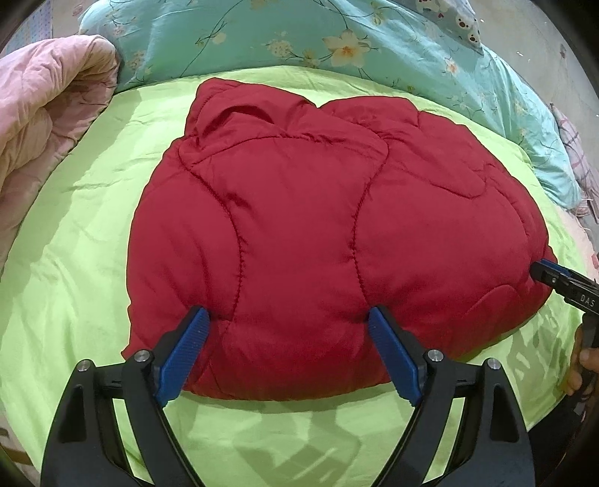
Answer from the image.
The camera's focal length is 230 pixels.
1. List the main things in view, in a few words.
Quilted padded item, sheet, floral bedding, pink bedding, gripper fingers, a hand
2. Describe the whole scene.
A puffy red quilted item, which looks like a folded jacket, lies on a light green sheet. Teal floral bedding is behind it and pink bedding is at the left. Two dark gripper fingers reach in from the bottom, and part of a hand holding a black device shows at the right edge.
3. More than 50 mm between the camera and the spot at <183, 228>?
Yes
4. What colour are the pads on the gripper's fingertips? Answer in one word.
Blue
